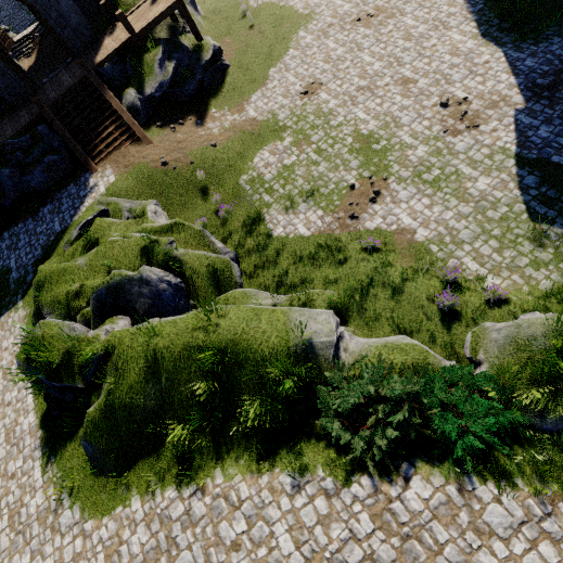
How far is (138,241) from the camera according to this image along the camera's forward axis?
1329cm

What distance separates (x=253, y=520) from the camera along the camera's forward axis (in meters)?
6.87

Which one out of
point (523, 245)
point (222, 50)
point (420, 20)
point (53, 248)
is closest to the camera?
point (523, 245)

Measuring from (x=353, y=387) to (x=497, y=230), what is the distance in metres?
7.60

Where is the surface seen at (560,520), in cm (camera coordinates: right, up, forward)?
(495, -424, 582)

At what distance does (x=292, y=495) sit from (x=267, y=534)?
0.87 m

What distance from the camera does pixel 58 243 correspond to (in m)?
16.2

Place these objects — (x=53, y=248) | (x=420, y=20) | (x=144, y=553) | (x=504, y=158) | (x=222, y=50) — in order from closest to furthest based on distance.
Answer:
(x=144, y=553) → (x=504, y=158) → (x=53, y=248) → (x=420, y=20) → (x=222, y=50)

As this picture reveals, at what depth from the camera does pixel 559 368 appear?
6.74 meters

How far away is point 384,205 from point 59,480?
1356 centimetres

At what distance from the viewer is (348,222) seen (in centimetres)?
1331

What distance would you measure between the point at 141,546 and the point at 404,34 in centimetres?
2234

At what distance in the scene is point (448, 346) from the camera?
9431mm

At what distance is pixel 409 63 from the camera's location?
53.9ft

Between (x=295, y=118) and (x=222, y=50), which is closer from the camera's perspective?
(x=295, y=118)

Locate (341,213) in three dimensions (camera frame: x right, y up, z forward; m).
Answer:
(2.32, 2.61, 13.69)

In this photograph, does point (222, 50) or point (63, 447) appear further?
point (222, 50)

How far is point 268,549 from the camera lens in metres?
6.55

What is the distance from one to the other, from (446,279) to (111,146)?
17202 millimetres

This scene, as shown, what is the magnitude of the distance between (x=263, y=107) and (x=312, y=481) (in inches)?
703

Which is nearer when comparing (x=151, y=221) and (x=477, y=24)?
(x=151, y=221)

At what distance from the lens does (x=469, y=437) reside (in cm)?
658

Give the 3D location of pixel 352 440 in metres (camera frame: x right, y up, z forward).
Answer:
(1.48, -3.36, 7.05)
